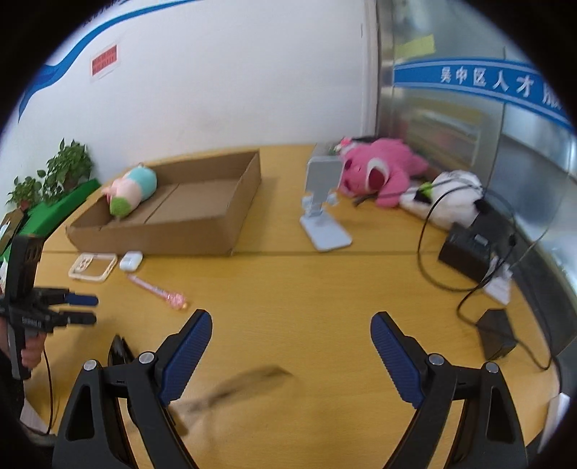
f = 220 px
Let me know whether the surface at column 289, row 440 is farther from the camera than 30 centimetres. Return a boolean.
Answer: false
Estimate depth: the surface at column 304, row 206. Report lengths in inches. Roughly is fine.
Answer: 15 inches
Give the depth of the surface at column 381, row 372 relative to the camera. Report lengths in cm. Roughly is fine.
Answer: 20 centimetres
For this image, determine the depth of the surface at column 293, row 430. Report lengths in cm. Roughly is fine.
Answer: 16 centimetres
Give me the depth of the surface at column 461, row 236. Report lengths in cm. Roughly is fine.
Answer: 32 centimetres
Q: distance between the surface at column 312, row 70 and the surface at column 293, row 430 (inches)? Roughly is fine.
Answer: 44 inches
